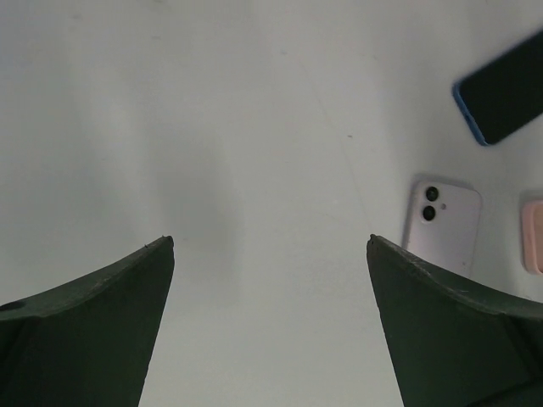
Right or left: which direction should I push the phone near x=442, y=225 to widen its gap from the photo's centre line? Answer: Right
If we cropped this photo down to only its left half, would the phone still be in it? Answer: No
